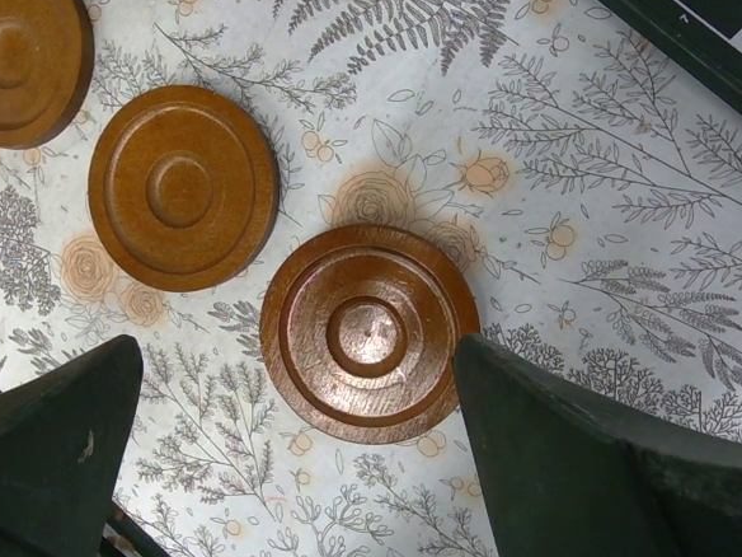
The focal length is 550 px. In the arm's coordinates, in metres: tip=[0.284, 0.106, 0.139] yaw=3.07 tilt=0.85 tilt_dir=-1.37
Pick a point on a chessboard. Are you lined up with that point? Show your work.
Chessboard: pixel (737, 20)
Going straight down, the gripper lands at: (376, 299)
Offset right in the picture ≈ 0.141 m
Offset up in the picture ≈ 0.110 m
Picture right, in the arm's axes = (cos(yaw), sin(yaw)) = (cos(3.07), sin(3.07)) = (-0.997, 0.072)
Picture up, in the arm's axes = (-sin(yaw), cos(yaw)) = (-0.072, -0.997)
Move = offset right * picture right + offset up * picture up = 0.141 * (-0.997, 0.072) + 0.110 * (-0.072, -0.997) = (-0.148, -0.100) m
New position = tip + move = (0.284, 0.106) + (-0.148, -0.100) = (0.136, 0.006) m
Length of the move = sqrt((-0.148)^2 + (-0.100)^2) = 0.179 m
Lined up (within 0.02 m)? 0.179 >= 0.02, so no
